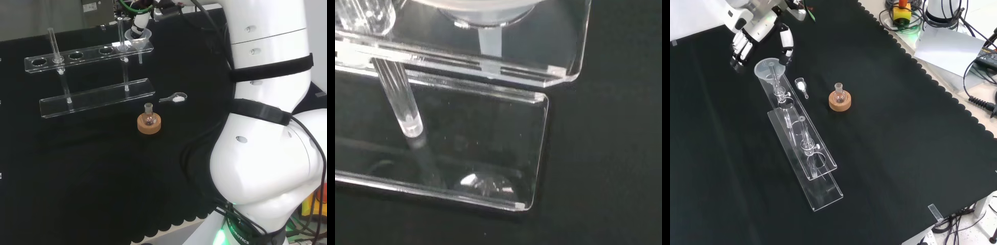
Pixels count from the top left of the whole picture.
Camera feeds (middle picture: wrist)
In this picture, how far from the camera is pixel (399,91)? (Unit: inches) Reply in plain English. Pixel (399,91) sits about 11.5 inches away.
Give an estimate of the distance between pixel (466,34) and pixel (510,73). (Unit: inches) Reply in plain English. The distance is about 0.9 inches.
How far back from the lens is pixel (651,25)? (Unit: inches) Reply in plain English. I'd estimate 16.0 inches.
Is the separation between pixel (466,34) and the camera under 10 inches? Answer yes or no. yes
